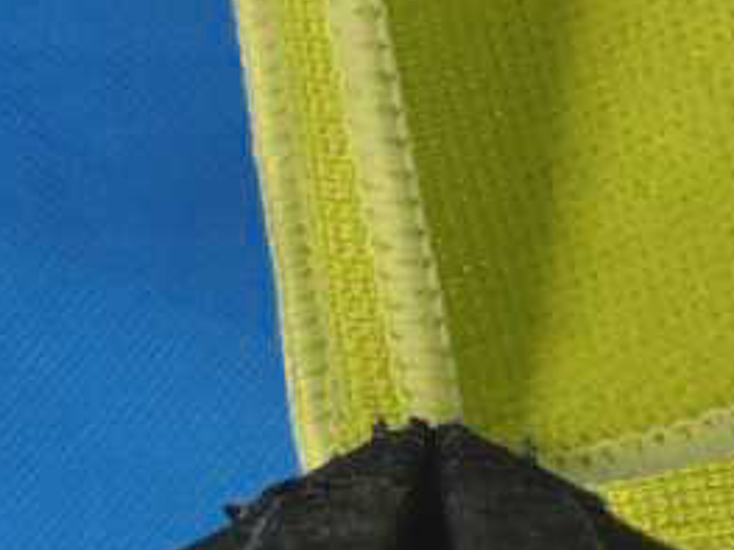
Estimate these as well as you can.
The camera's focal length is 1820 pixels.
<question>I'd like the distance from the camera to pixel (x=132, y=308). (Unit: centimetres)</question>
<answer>24.6 cm or so.</answer>
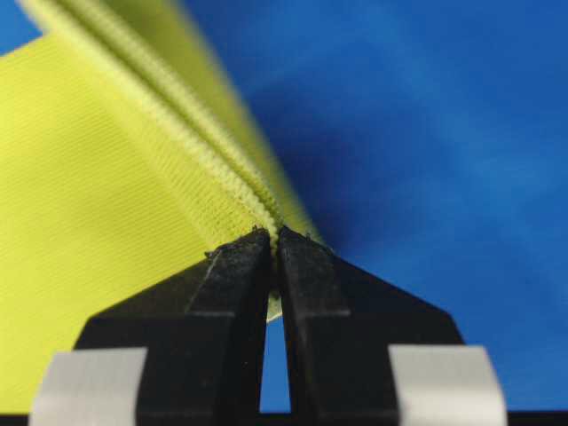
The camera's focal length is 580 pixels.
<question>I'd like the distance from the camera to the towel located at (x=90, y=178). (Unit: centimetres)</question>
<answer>23.1 cm or so.</answer>
